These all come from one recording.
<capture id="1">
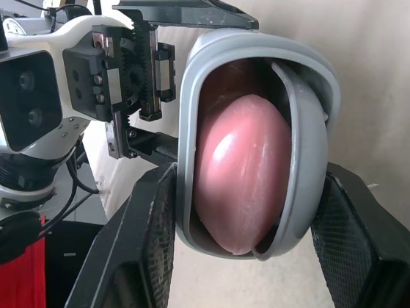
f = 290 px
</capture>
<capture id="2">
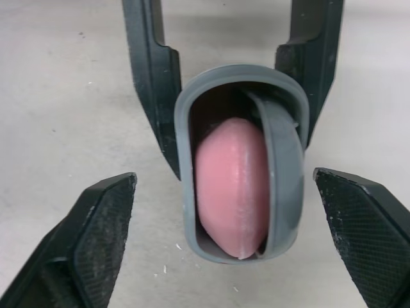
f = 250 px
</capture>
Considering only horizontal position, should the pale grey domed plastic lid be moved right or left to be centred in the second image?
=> left
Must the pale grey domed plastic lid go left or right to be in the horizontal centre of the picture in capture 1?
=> left
